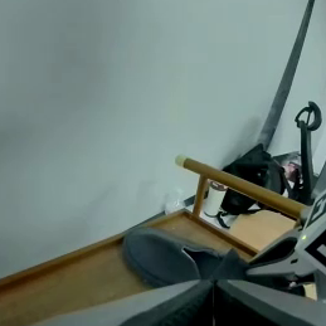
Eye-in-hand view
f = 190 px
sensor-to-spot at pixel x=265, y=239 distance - 685 mm.
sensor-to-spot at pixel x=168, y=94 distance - 544 mm.
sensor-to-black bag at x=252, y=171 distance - 888 mm.
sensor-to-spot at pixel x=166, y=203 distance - 721 mm.
